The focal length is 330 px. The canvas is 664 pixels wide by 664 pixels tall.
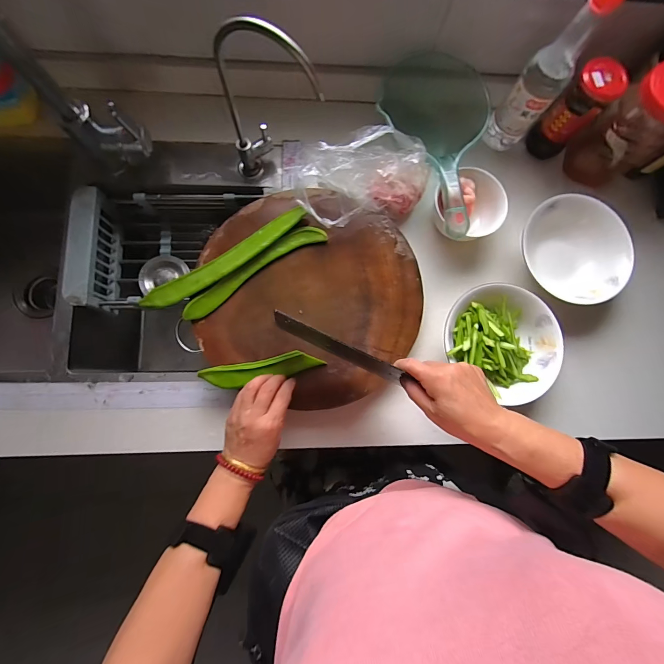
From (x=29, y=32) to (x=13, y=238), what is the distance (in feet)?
1.513

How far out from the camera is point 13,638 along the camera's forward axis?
4.504 feet

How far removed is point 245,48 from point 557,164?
553 millimetres

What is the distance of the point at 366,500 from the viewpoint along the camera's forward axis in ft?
1.276

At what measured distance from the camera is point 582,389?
691 millimetres

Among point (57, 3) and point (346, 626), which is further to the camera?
point (57, 3)

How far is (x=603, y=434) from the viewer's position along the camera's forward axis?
0.682m

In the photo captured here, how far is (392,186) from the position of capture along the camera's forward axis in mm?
515

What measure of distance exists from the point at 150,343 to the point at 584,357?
90.2 cm

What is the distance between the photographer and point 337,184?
0.461m

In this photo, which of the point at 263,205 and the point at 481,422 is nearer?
the point at 481,422

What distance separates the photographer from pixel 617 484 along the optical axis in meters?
0.287

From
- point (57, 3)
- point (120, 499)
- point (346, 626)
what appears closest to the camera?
point (346, 626)

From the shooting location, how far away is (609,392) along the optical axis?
2.159ft

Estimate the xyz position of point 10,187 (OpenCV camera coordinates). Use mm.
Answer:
(-678, -306, 693)

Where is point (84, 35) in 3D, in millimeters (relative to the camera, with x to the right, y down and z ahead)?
(-348, -417, 462)

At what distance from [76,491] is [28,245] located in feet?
5.097

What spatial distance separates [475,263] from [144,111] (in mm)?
613

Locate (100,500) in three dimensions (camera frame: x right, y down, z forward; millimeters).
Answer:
(-1275, 927, 1810)

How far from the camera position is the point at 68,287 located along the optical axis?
50.6 centimetres

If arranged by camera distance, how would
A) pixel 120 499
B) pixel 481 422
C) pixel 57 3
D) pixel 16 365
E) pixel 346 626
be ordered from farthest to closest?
pixel 120 499, pixel 16 365, pixel 57 3, pixel 481 422, pixel 346 626

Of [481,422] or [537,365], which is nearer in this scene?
[481,422]

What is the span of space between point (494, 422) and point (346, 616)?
213mm
